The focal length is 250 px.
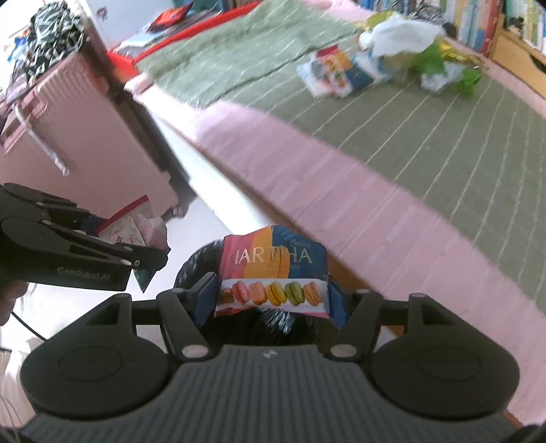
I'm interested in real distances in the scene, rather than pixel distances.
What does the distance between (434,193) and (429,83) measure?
0.157 meters

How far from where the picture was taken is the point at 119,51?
1.416 feet

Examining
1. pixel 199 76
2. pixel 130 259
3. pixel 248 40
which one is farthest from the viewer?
pixel 248 40

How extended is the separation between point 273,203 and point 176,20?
1.574ft

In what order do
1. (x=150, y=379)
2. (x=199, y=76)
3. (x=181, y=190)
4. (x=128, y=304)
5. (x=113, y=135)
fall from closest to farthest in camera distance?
(x=150, y=379) → (x=128, y=304) → (x=199, y=76) → (x=113, y=135) → (x=181, y=190)

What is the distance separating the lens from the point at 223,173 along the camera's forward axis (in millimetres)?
246

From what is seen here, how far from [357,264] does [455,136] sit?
0.614 feet

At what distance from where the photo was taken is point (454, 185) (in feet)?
0.608

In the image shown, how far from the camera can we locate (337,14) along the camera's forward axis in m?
0.433

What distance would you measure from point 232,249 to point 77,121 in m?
0.681

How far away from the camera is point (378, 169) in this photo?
0.206 meters

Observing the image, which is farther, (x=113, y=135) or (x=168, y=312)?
(x=113, y=135)

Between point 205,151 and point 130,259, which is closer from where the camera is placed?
point 130,259

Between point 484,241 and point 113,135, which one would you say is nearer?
point 484,241

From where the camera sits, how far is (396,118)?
231mm

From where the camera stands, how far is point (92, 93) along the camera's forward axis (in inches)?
19.25

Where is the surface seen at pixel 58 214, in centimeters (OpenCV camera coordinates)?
(-17.5, -0.3, 15.6)

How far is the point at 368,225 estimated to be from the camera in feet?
0.607

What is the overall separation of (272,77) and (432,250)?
0.897 ft

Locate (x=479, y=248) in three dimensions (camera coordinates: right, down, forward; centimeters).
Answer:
(17.0, 2.5, 15.5)

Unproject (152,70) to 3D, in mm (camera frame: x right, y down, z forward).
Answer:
(-192, -241, 331)

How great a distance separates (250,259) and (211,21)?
1.634 ft

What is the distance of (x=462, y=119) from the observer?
0.725 feet
